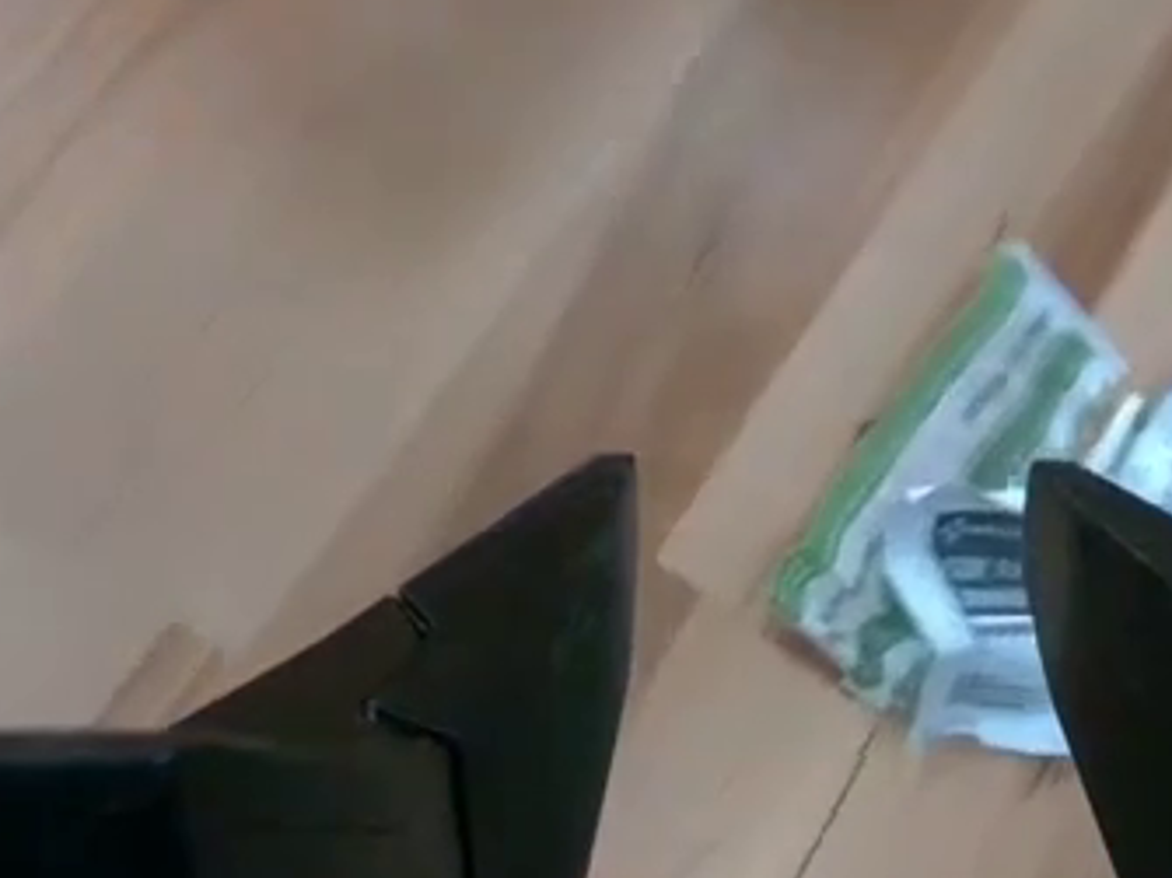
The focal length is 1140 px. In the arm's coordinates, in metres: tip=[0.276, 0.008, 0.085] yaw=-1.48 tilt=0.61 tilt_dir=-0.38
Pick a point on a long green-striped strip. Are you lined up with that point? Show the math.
Long green-striped strip: pixel (988, 309)
Spot straight below the gripper: (647, 534)
Gap right in the image ≈ 0.061 m
Gap up in the image ≈ 0.041 m
Image right, in the arm's axes = (cos(yaw), sin(yaw)) = (cos(-1.48), sin(-1.48)) = (0.091, -0.996)
Image up, in the arm's axes = (-sin(yaw), cos(yaw)) = (0.996, 0.091)
Move = gap right * image right + gap up * image up = 0.061 * (0.091, -0.996) + 0.041 * (0.996, 0.091) = (0.046, -0.057) m
Target = tip + move = (0.276, 0.008) + (0.046, -0.057) = (0.322, -0.049) m
Length of the move = sqrt(0.046^2 + (-0.057)^2) = 0.073 m
Lined up (within 0.02 m)? 0.073 >= 0.02, so no
